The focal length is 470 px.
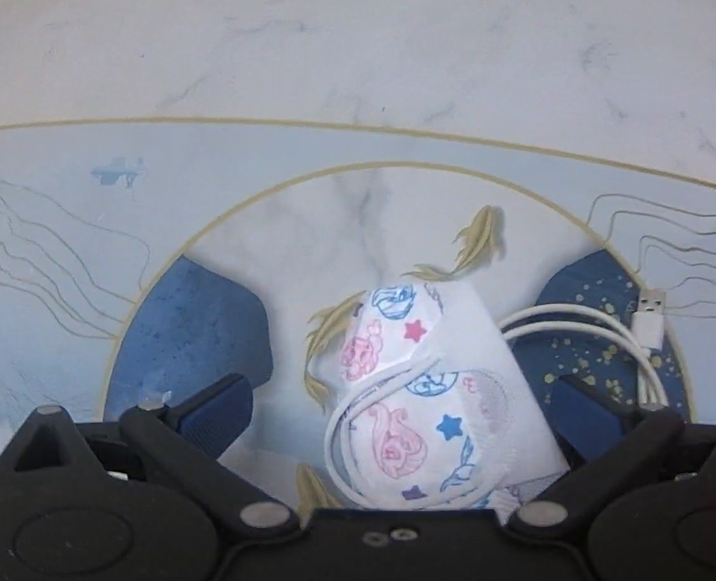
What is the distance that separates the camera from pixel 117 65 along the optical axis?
269 millimetres

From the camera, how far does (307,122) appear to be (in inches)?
9.01

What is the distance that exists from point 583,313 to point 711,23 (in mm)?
336

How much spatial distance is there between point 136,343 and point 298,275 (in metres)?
0.076

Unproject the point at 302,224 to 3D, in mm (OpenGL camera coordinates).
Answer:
(-24, 28, -203)

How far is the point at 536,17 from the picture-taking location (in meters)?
0.265

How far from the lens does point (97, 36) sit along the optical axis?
0.293 m

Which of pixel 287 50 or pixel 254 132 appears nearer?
pixel 254 132

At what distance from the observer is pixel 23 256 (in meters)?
0.208

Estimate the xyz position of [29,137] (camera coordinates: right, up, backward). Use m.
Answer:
(-0.224, 0.098, -0.248)

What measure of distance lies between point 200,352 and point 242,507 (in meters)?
0.125

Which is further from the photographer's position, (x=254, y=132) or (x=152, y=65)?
(x=152, y=65)

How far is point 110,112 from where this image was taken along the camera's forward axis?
248 mm

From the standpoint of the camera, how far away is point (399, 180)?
21.0 centimetres

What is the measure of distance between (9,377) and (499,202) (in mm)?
247

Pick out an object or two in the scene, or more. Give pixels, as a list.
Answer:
- printed mask (435, 395)
- white cable (648, 331)

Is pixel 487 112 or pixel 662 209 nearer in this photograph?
pixel 662 209

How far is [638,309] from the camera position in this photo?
169 millimetres
